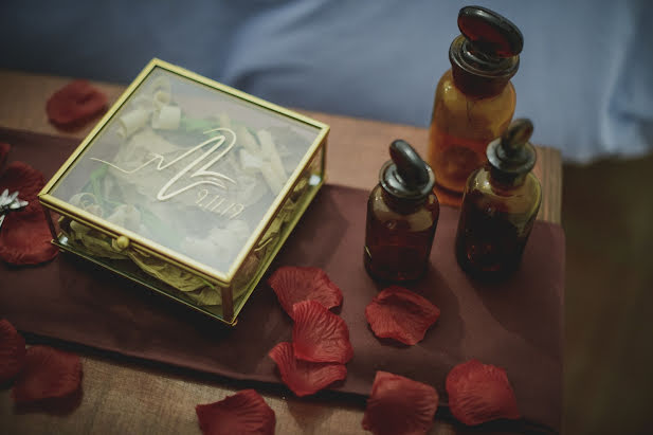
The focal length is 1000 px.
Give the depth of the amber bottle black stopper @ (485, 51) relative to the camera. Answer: 60.3 centimetres
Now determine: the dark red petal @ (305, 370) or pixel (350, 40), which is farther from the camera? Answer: pixel (350, 40)
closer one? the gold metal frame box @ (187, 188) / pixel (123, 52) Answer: the gold metal frame box @ (187, 188)
